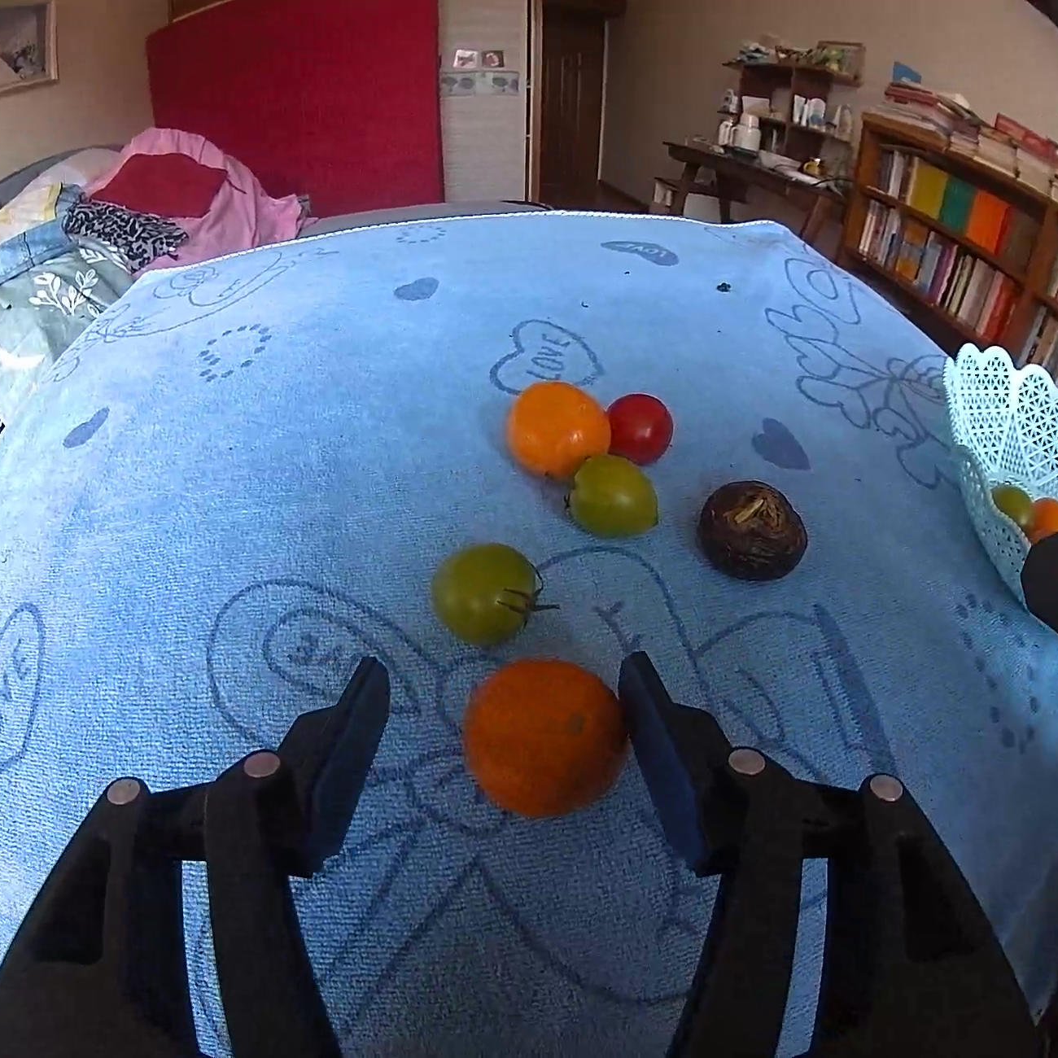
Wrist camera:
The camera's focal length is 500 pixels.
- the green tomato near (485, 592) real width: 0.03 m
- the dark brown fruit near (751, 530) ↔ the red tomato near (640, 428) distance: 0.06 m
